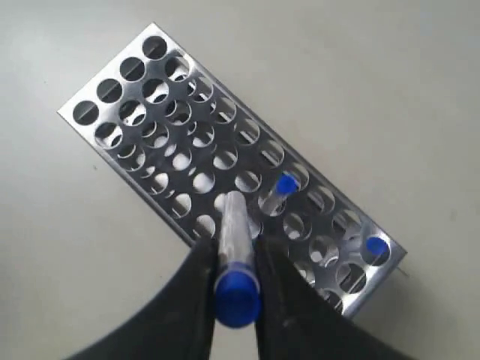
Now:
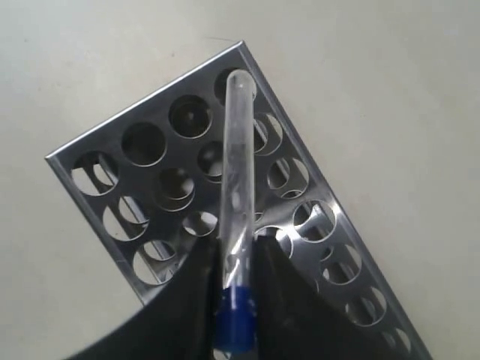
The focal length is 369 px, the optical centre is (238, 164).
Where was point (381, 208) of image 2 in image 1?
[308, 127]
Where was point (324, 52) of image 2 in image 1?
[238, 38]
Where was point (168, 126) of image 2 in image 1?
[124, 79]
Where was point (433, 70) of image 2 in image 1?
[318, 28]
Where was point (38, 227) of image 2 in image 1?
[73, 195]
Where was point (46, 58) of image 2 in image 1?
[62, 90]
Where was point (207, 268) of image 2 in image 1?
on the gripper
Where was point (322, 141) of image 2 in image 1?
[252, 93]
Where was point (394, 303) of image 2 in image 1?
[291, 149]
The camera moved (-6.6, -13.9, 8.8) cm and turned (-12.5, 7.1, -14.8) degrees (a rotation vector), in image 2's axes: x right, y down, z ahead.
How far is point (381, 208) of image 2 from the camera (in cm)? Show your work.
Match in image 1: (308, 127)
Lens distortion: small
Corrected for the turn = (308, 127) rotated by (12.5, -7.1, 14.8) degrees = (282, 59)
Disparity in y = 59 - 208 = -149 px
Pixels from centre = 59 - 164 = -105 px
Depth = (focal length * move down - pixels from centre * move ahead) / disparity = (369 * (-13.9) - (-105) * 8.8) / (-149) = (-5129.1 - (-924)) / (-149) = -4205.1 / (-149) = 28.2 cm
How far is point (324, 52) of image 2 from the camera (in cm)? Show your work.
Match in image 1: (238, 38)
Lens distortion: small
Corrected for the turn = (238, 38) rotated by (12.5, -7.1, 14.8) degrees = (237, -62)
Disparity in y = -62 - 52 = -114 px
Pixels from centre = -62 - 164 = -226 px
Depth = (focal length * move down - pixels from centre * move ahead) / disparity = (369 * (-13.9) - (-226) * 8.8) / (-114) = (-5129.1 - (-1988.8)) / (-114) = -3140.3 / (-114) = 27.5 cm
